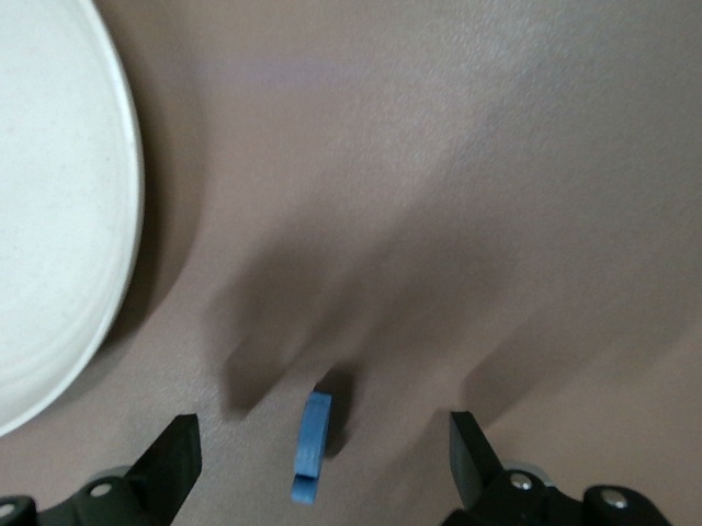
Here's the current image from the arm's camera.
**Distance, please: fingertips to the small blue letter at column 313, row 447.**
Approx. 2.5 cm.

